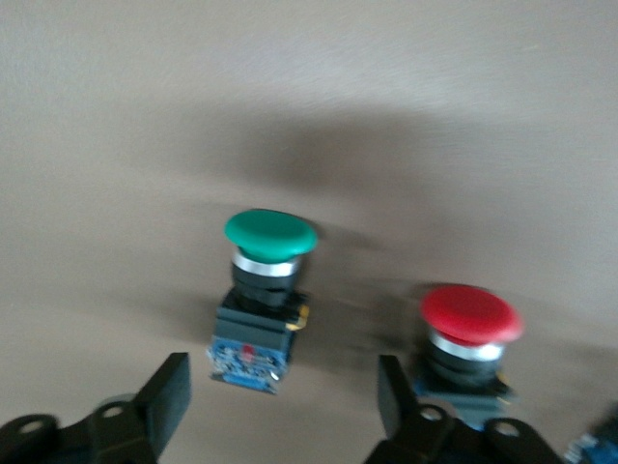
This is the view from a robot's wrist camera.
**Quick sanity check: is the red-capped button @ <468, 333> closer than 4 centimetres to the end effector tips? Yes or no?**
no

